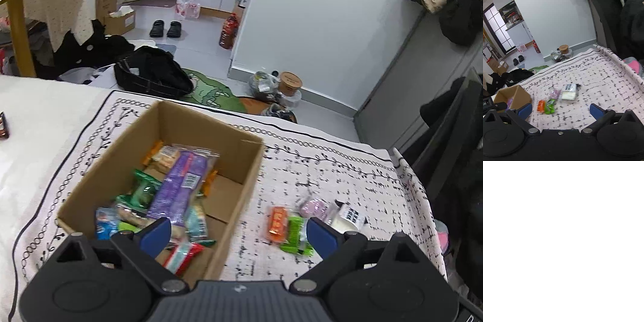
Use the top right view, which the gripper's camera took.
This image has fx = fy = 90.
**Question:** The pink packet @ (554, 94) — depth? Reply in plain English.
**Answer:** The camera is 32.7 cm from the pink packet @ (554, 94).

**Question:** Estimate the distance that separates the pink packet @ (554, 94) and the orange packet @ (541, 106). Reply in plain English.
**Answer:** Roughly 6.5 cm.

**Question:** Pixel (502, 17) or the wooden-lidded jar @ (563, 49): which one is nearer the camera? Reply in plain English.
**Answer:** The wooden-lidded jar @ (563, 49) is the nearer one.

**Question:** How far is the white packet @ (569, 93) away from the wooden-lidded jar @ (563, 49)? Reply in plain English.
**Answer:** Looks like 102.3 cm.

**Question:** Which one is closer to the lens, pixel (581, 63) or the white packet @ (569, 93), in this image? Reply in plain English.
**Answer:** Going with the white packet @ (569, 93).

